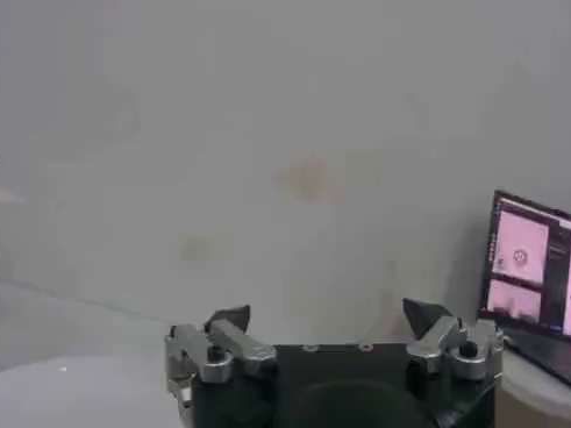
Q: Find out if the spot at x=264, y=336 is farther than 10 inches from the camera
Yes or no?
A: Yes.
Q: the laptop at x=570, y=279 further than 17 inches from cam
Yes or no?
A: Yes.
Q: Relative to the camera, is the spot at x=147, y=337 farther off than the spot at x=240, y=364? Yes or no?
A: Yes.
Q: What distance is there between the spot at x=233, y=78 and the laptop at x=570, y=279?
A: 28.8 inches.
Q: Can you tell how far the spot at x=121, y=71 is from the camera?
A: 26.3 inches.
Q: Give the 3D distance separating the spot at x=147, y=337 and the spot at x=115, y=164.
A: 11.8 inches.
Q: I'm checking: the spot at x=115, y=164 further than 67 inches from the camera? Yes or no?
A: No.
